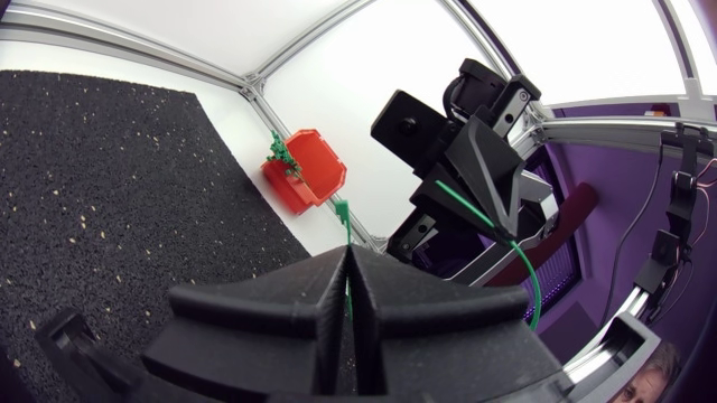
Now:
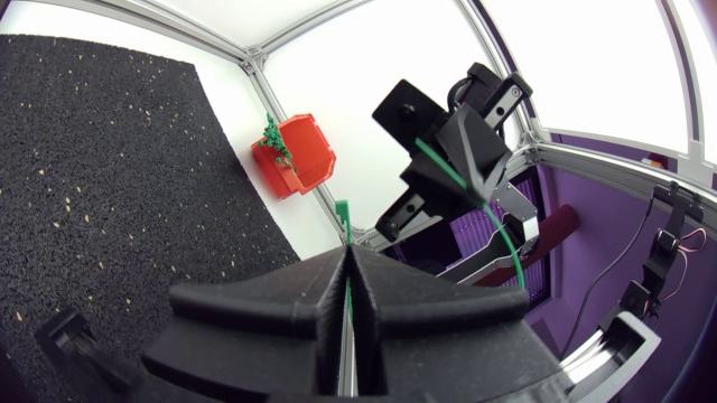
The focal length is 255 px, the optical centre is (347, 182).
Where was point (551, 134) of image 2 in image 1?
[554, 111]
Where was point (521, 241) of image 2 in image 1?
[542, 220]
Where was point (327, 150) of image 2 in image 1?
[337, 162]
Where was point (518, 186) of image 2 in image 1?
[532, 172]
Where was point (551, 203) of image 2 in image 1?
[567, 182]
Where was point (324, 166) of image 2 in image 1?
[335, 177]
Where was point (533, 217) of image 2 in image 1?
[550, 196]
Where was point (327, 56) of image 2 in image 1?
[323, 72]
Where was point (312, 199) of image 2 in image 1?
[328, 212]
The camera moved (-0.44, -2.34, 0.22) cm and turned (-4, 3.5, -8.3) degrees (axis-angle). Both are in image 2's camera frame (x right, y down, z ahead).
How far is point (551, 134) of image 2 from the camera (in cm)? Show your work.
Same point in image 1: (554, 111)
Lens distortion: too large to triangulate
Estimated depth: about 64.3 cm
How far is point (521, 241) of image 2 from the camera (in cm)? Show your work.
Same point in image 1: (542, 220)
Lens distortion: too large to triangulate
Estimated depth: about 38.4 cm
